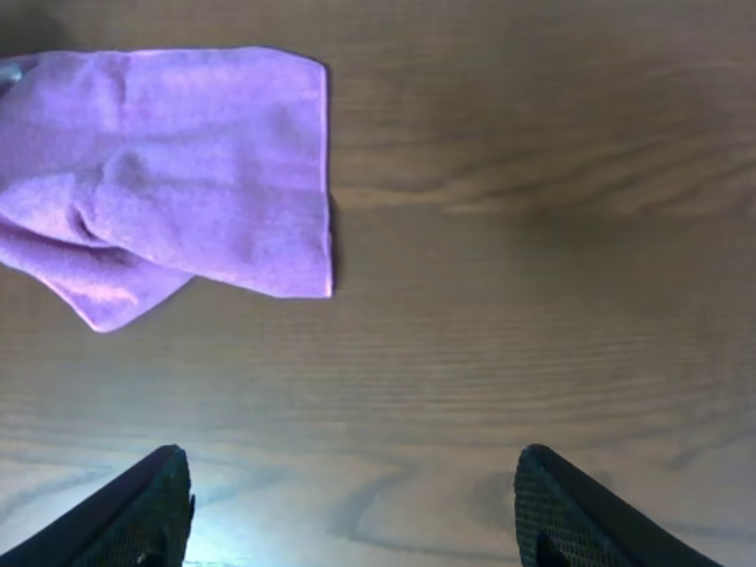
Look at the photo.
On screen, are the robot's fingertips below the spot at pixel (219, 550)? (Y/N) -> N.
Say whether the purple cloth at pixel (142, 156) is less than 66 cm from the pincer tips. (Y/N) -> Y.
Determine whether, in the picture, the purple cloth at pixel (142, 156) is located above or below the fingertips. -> Above.
